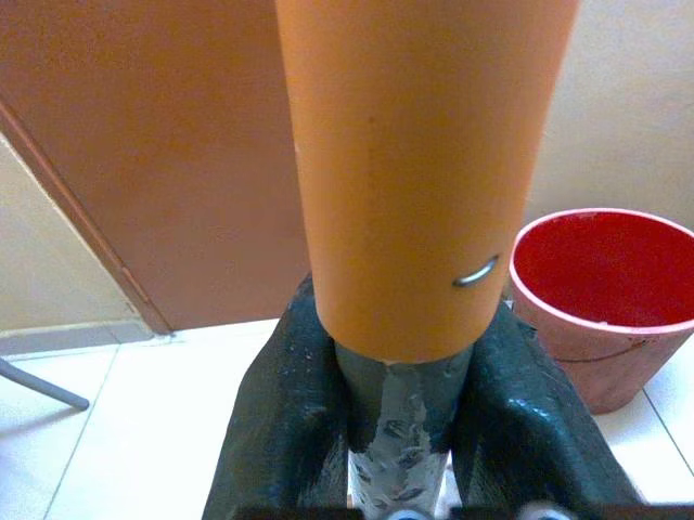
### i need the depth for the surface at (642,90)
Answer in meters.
The depth is 0.690 meters.

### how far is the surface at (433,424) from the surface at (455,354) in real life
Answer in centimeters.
roughly 1.5 centimeters

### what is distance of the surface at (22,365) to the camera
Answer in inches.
Close to 41.5 inches.

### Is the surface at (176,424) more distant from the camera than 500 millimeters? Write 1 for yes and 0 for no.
1

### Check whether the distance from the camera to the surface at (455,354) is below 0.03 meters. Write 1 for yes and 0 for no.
0

